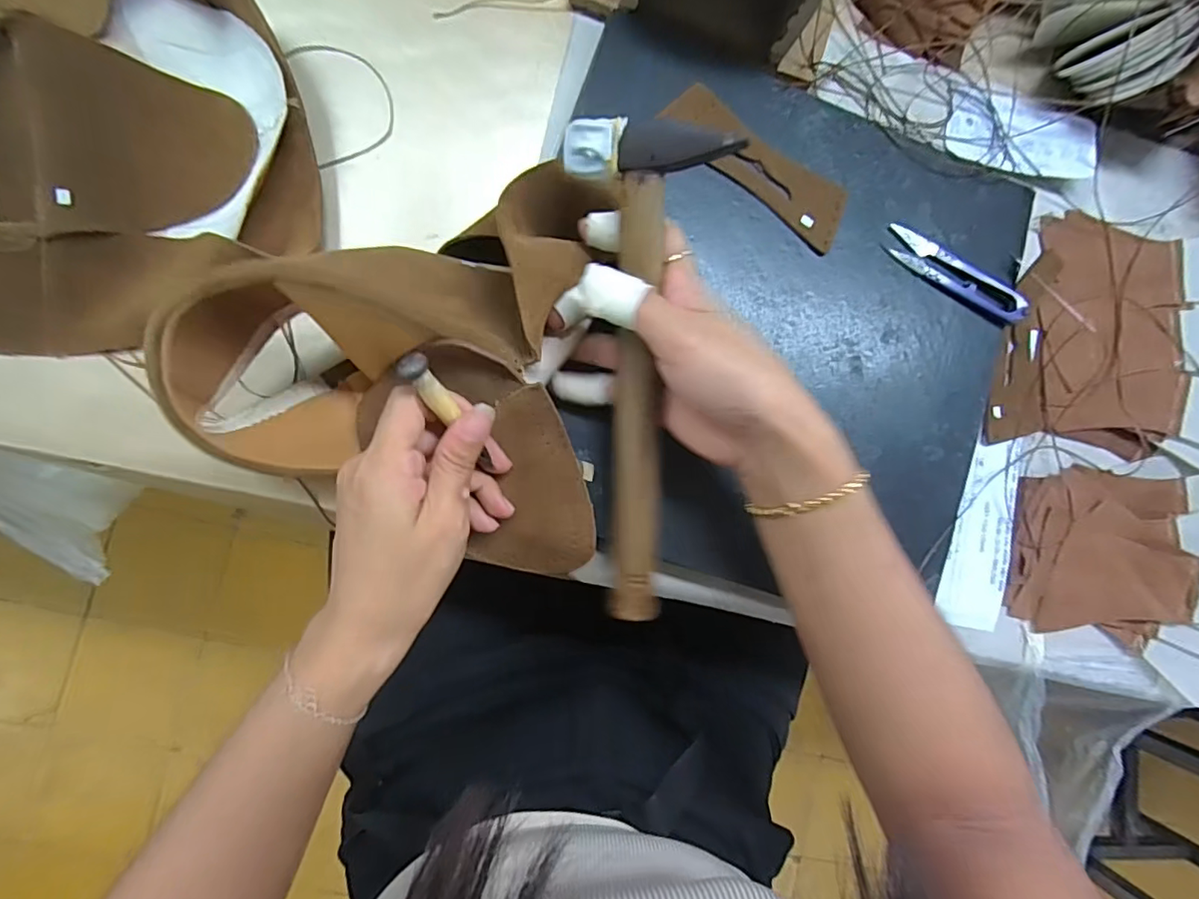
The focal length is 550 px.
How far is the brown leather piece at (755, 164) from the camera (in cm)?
33.5
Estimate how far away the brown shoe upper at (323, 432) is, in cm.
29.1
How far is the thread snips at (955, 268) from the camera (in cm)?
34.7
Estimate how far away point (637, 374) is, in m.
0.264
